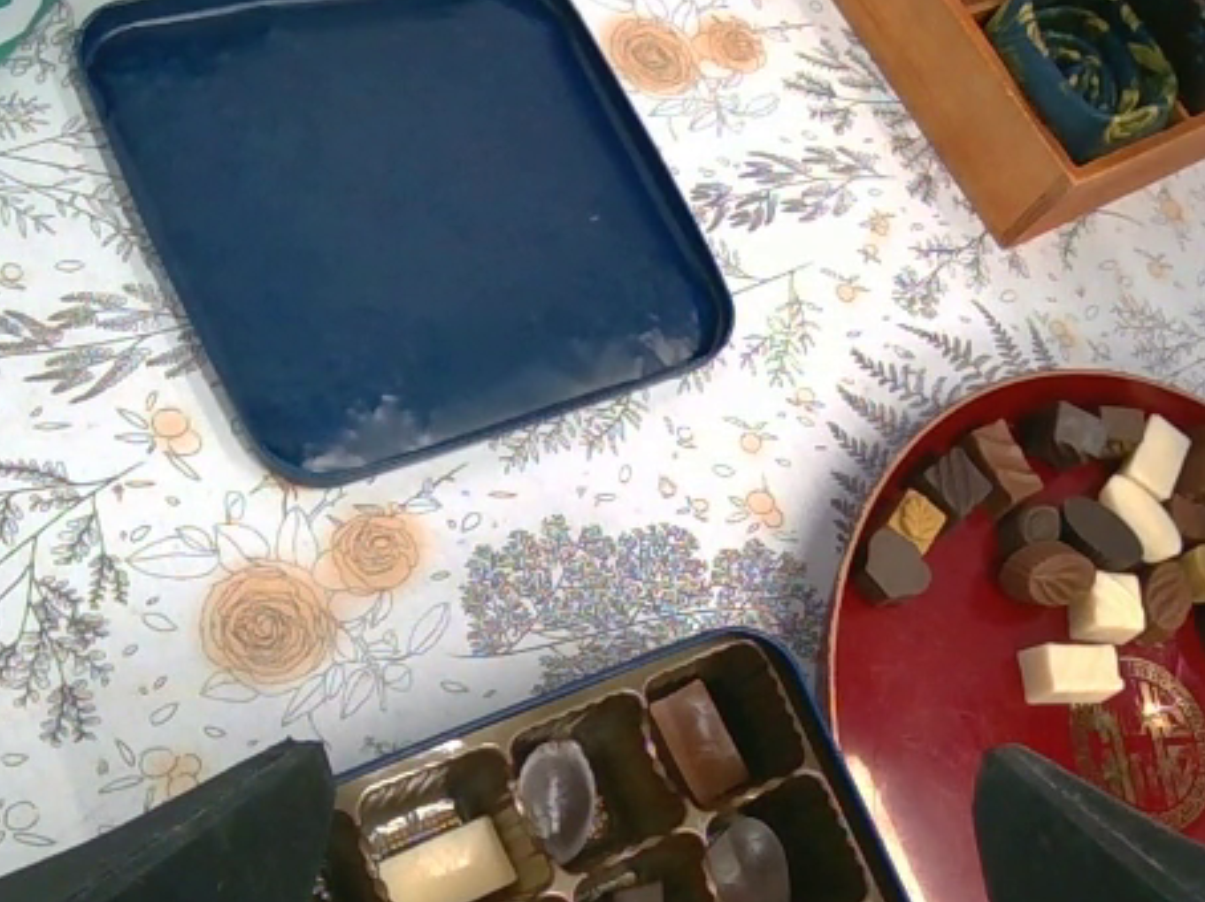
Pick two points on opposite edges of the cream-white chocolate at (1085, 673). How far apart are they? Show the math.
Real size: about 3.9 cm
Edge pixels: (1023, 673), (1121, 673)
Apparent size = 1121 - 1023 = 98 px
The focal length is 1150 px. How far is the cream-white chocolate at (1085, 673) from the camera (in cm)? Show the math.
Depth = focal length * real size / apparent size = 1150 * 3.9 / 98 = 45.8 cm
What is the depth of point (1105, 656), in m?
0.434
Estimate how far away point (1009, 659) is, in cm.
43.6
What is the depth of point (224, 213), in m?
0.381
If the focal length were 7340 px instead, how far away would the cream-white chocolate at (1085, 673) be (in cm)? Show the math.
Depth = focal length * real size / apparent size = 7340 * 3.9 / 98 = 292.1 cm
